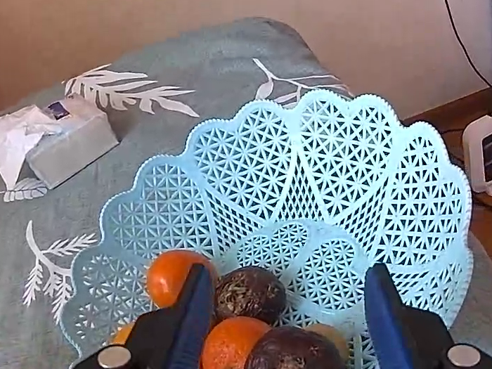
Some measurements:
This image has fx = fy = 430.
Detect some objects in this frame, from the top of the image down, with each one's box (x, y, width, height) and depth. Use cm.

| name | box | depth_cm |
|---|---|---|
| tissue box | [25, 98, 93, 91] | 41.1 |
| dark purple passion fruit | [214, 266, 72, 59] | 21.2 |

